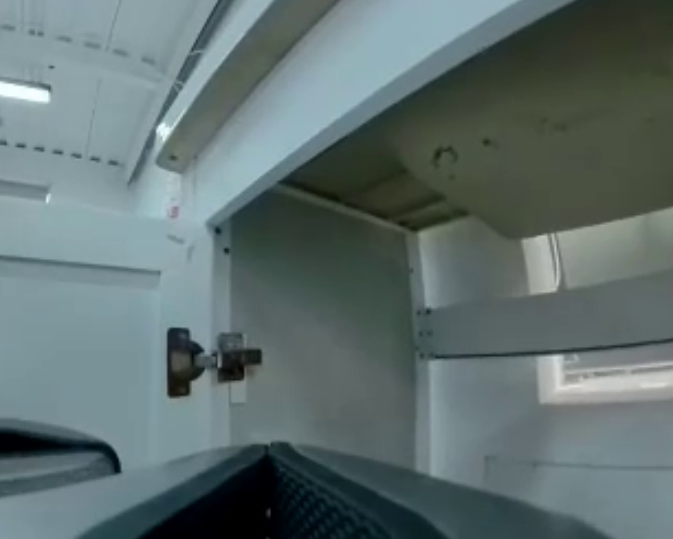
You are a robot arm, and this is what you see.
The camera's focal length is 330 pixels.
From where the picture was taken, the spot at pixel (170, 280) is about 271 mm away.
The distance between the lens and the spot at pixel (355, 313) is 485 mm.
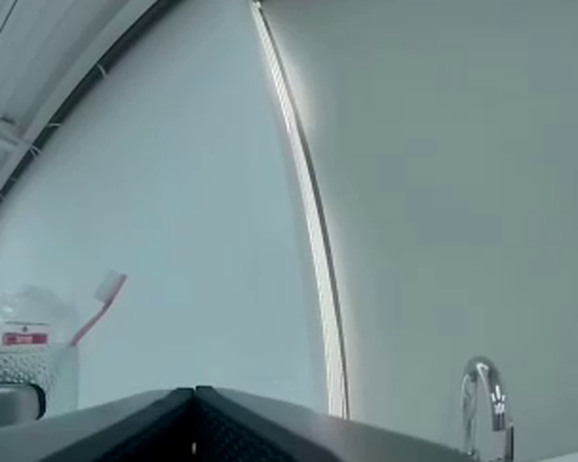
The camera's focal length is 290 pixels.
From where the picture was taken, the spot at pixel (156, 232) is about 841 mm away.
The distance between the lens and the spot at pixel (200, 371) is 641 mm.
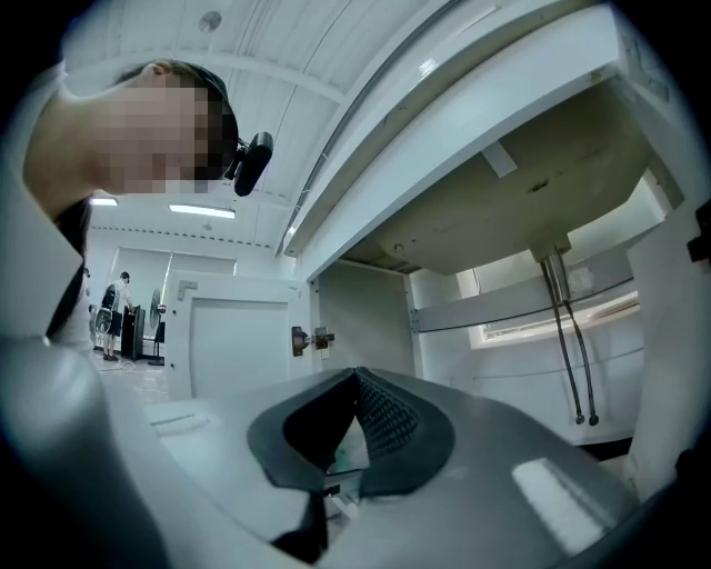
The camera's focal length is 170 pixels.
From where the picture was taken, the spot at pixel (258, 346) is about 289 mm away.
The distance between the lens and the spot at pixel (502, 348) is 391 mm.
